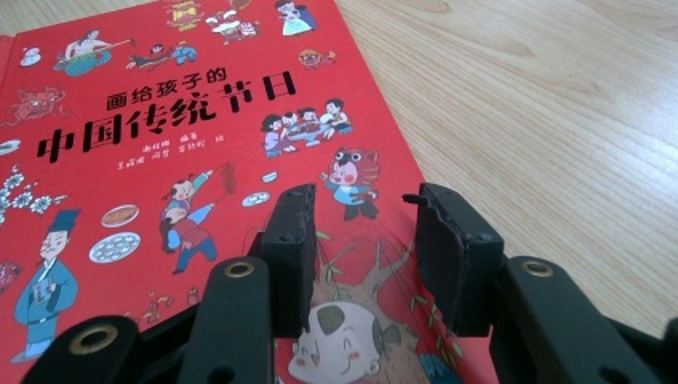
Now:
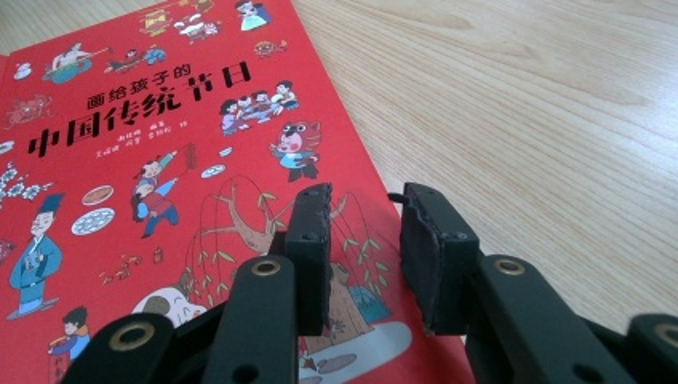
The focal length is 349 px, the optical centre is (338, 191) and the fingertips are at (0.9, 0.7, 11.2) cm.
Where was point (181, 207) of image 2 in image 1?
[219, 239]
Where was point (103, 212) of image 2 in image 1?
[126, 237]
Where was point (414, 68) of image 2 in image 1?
[473, 95]
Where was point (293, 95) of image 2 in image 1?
[345, 116]
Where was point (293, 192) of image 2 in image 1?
[349, 234]
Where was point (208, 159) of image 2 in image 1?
[250, 184]
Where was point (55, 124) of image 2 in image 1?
[68, 124]
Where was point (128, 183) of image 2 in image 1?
[156, 204]
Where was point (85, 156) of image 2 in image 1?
[105, 166]
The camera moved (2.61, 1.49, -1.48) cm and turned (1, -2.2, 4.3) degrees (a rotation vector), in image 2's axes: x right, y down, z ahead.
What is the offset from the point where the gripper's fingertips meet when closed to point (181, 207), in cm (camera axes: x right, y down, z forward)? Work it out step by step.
Same point in image 1: (219, 239)
Lens distortion: small
With the camera's turn undone = (219, 239) rotated by (-1, 2.2, -4.3) degrees = (238, 253)
Disparity in x = 238 - 181 = 57 px
Pixels from centre = 238 - 338 = -100 px
Depth = (focal length * move right - pixels from centre * move ahead) / disparity = (349 * 2.61 - (-100) * (-1.48)) / 57 = (910.89 - 148) / 57 = 762.89 / 57 = 13.4 cm
Right of the camera = (x - centre x) * depth / focal length = (181 - 338) * 13.4 / 349 = -6.0 cm
Down from the camera = (y - centre y) * depth / focal length = (207 - 191) * 13.4 / 349 = 0.6 cm
Offset = (right, down, depth) - fingertips = (-6.0, 0.6, 13.4) - (0.9, 0.7, 11.2) = (-6.9, -0.1, 2.2) cm
Between the fingers? no
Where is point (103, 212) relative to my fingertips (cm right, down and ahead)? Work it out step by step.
Same point in image 1: (126, 237)
Lens distortion: small
With the camera's turn undone = (126, 237) rotated by (-1, 2.2, -4.3) degrees = (148, 257)
Disparity in x = 148 - 103 = 45 px
Pixels from centre = 148 - 338 = -190 px
Depth = (focal length * move right - pixels from centre * move ahead) / disparity = (349 * 2.61 - (-190) * (-1.48)) / 45 = (910.89 - 281.2) / 45 = 629.69 / 45 = 14.0 cm
Right of the camera = (x - centre x) * depth / focal length = (103 - 338) * 14.0 / 349 = -9.4 cm
Down from the camera = (y - centre y) * depth / focal length = (212 - 191) * 14.0 / 349 = 0.8 cm
Offset = (right, down, depth) - fingertips = (-9.4, 0.8, 14.0) - (0.9, 0.7, 11.2) = (-10.3, 0.1, 2.8) cm
Between the fingers? no
